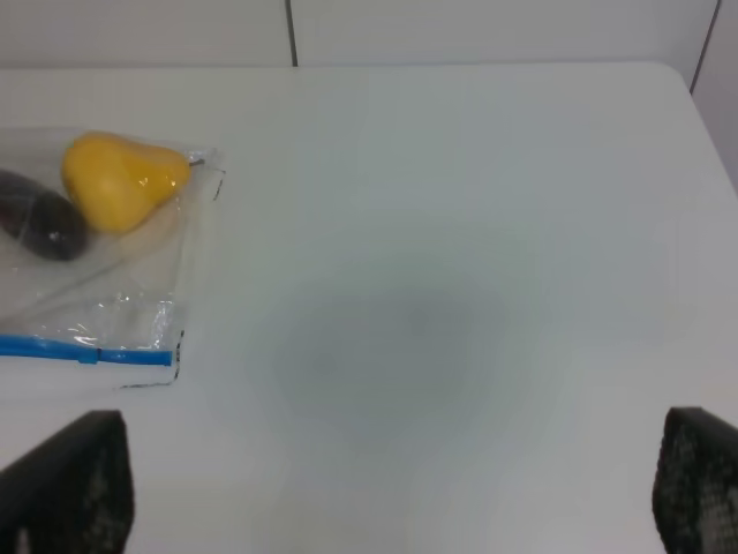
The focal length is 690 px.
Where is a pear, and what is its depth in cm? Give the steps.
Position in the image: (117, 178)
Edges: (61, 171), (171, 199)
Apparent size = √((171 - 61)² + (199 - 171)²) = 114 px
Real size ≈ 7.5 cm
Depth = focal length · real size / apparent size = 690 · 7.5 / 114 = 45.4 cm
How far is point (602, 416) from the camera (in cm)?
40.3
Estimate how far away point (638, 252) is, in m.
0.487
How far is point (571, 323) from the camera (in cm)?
44.8
